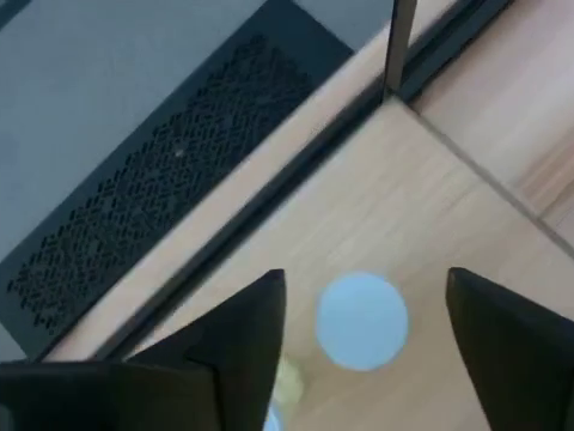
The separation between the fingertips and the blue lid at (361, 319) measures 1 centimetre.
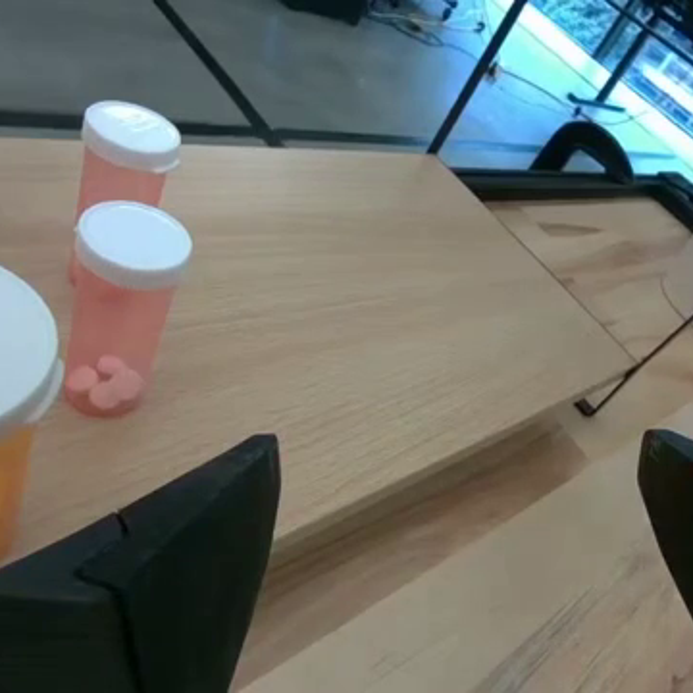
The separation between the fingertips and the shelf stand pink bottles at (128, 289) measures 9 centimetres.
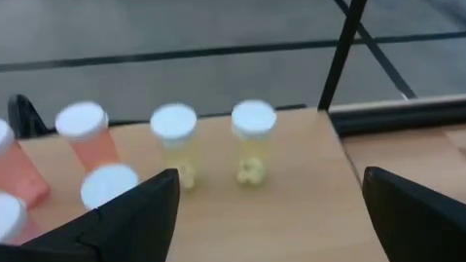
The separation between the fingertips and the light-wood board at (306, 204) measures 12 centimetres.
